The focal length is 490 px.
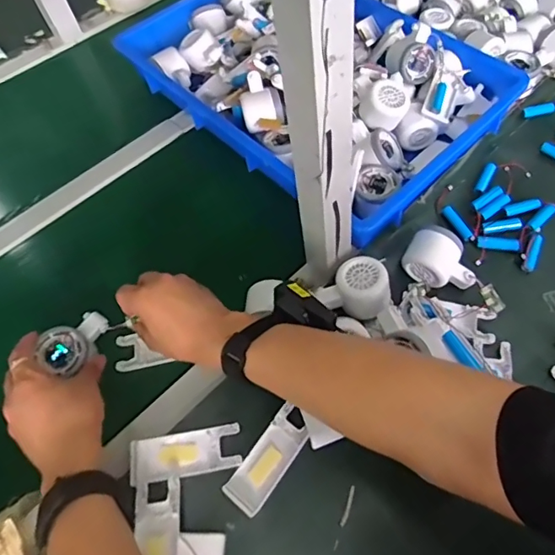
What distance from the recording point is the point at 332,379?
0.398 m

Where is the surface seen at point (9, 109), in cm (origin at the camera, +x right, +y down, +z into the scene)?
(-48.9, -31.4, 90.0)

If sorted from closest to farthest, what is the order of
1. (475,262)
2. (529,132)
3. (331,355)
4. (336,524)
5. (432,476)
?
(432,476) < (331,355) < (336,524) < (475,262) < (529,132)

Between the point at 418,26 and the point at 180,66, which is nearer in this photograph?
the point at 418,26

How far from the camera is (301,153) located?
41.4 cm

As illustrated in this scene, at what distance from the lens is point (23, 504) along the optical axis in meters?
0.485

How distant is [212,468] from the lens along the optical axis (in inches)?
20.77

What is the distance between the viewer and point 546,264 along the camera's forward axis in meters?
0.596

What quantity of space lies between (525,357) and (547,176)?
0.274m

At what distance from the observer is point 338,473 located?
0.515 m

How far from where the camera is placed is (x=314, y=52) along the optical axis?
0.989ft

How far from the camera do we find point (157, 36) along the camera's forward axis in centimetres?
81.4

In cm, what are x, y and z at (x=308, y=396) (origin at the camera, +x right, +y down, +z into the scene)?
(2.7, 9.3, 41.8)

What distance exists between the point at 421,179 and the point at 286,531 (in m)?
0.414

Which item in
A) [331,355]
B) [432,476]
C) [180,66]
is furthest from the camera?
[180,66]

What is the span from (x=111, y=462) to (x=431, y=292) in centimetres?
38.0

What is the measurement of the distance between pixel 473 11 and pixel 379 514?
794mm

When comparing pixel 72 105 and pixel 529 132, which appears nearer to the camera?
pixel 529 132

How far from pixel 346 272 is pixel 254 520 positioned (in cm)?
25.4

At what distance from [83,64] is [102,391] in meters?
0.719

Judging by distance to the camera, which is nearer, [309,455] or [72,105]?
[309,455]

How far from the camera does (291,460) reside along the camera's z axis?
519 millimetres

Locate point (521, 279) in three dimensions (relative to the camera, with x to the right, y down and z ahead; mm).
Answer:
(301, 0, 587)
